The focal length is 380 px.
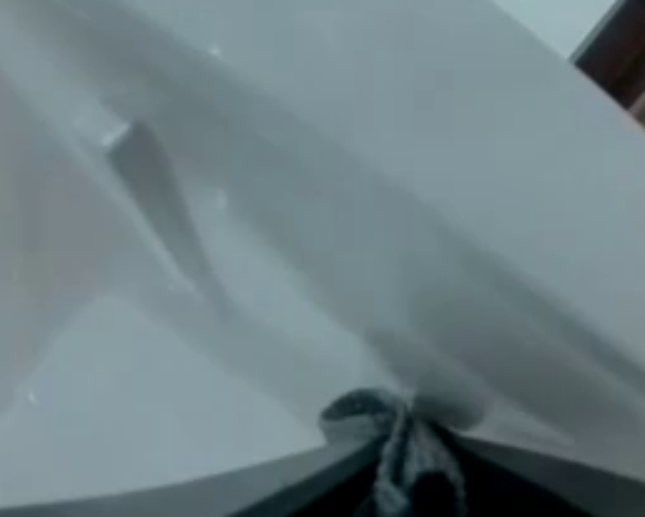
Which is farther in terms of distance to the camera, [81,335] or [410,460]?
[81,335]

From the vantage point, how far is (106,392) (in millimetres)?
171

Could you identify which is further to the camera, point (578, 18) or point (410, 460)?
point (578, 18)

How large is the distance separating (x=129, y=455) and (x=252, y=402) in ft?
0.21

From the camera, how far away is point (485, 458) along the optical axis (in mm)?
81

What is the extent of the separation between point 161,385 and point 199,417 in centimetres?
2.3

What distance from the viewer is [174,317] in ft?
0.62

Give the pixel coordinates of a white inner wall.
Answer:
(365, 212)

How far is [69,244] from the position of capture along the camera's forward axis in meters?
0.19

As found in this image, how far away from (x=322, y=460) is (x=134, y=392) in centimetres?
12.4

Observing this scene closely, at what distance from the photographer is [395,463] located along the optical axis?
9.1 centimetres

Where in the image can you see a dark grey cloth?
[410, 513]

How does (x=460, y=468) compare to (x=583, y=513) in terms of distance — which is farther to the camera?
(x=460, y=468)

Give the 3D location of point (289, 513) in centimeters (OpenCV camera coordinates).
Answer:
(-0.8, 4.9, 6.7)

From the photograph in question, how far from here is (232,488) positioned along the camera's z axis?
7.5 cm

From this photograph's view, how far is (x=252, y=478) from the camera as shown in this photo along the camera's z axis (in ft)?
0.26

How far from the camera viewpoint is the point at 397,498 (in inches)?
3.22

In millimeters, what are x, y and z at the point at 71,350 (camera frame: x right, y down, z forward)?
(-124, 44, 175)
